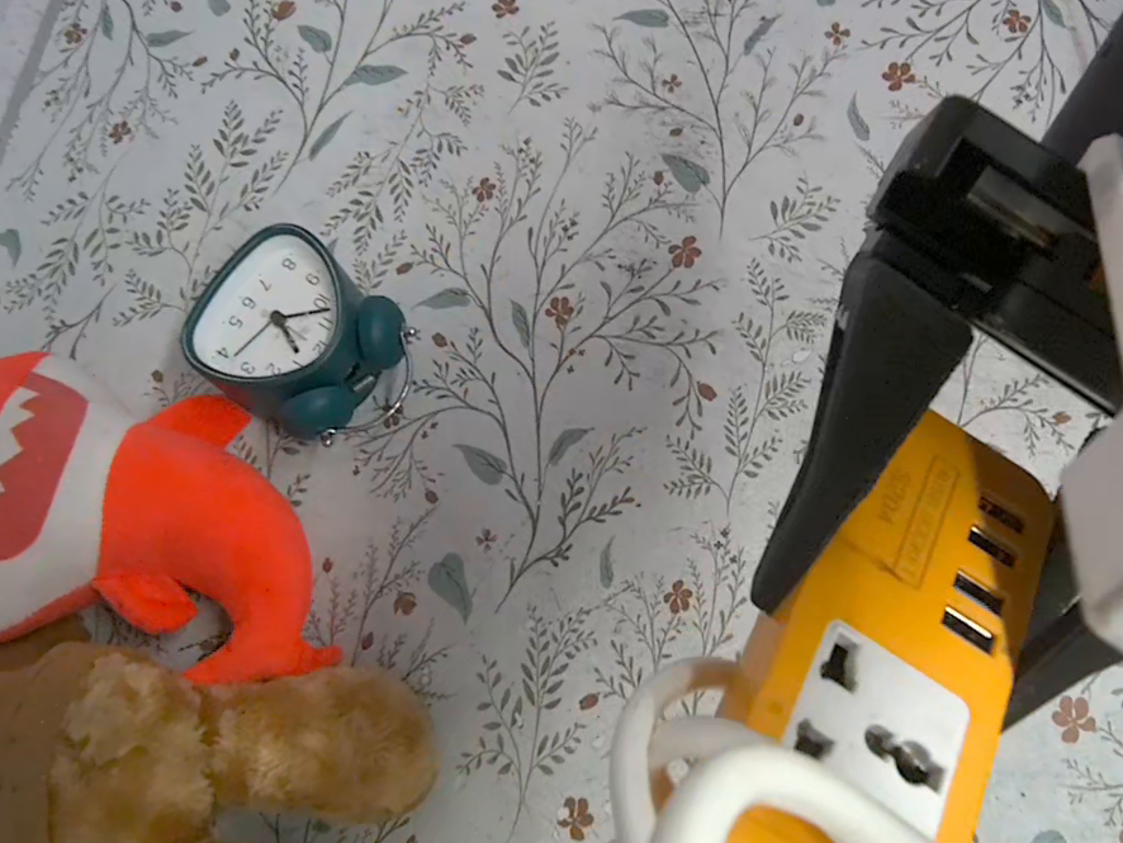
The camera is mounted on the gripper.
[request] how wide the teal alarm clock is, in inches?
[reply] About 3.8 inches
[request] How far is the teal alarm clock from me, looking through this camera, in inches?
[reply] About 16.7 inches
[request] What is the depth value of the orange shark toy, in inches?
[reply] About 14.2 inches
